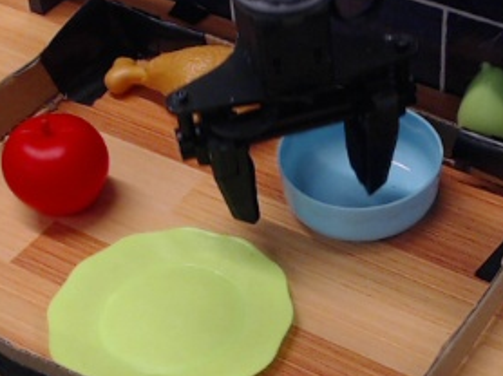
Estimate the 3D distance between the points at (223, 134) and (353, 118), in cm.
5.8
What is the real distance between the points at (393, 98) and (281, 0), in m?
0.074
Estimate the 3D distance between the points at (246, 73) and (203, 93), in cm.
2.0
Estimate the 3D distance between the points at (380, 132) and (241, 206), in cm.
6.7
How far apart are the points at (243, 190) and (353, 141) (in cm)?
5.9
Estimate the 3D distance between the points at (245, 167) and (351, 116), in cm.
5.0
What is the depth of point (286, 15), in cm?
39.1
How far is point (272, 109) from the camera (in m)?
0.452
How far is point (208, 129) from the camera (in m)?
0.438
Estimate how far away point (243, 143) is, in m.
0.441
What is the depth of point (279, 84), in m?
0.424
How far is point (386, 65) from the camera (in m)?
0.441
